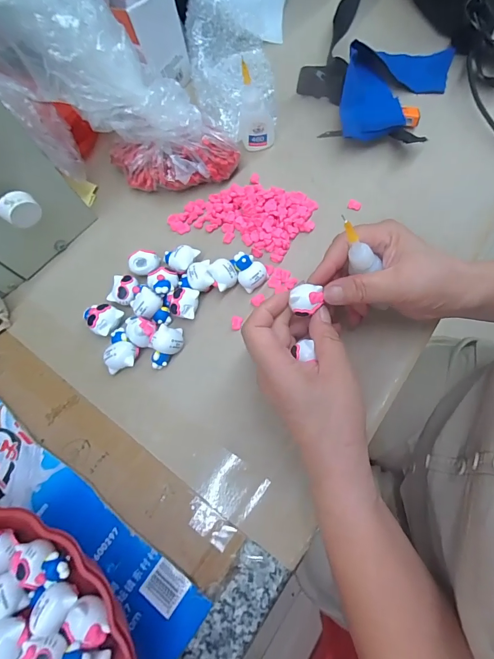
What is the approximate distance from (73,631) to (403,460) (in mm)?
325

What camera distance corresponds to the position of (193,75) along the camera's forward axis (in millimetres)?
409

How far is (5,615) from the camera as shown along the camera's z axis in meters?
0.245

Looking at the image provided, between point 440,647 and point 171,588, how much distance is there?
0.165 metres

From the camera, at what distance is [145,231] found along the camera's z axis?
0.364 metres

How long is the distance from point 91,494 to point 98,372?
0.090 metres

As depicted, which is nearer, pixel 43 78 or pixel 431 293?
pixel 431 293

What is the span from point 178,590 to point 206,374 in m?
0.144

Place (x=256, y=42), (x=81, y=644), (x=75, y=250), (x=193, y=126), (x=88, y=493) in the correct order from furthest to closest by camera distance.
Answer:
(x=256, y=42)
(x=75, y=250)
(x=193, y=126)
(x=88, y=493)
(x=81, y=644)

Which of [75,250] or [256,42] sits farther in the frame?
[256,42]

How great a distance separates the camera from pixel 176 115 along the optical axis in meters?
0.312

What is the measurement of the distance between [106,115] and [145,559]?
1.120 feet

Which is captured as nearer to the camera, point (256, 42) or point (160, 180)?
point (160, 180)

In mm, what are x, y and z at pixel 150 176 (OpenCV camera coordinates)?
(-93, -151, 352)

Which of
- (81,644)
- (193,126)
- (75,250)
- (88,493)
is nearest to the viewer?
(81,644)

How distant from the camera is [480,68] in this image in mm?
387

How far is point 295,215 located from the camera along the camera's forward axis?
335 millimetres

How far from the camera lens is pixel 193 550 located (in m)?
0.268

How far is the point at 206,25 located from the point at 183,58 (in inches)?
1.66

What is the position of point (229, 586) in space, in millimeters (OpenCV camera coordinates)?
(-9, 173, 262)

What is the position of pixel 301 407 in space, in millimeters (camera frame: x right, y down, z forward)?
(35, 48, 226)

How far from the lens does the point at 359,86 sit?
353 millimetres

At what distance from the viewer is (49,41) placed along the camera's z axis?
9.99 inches
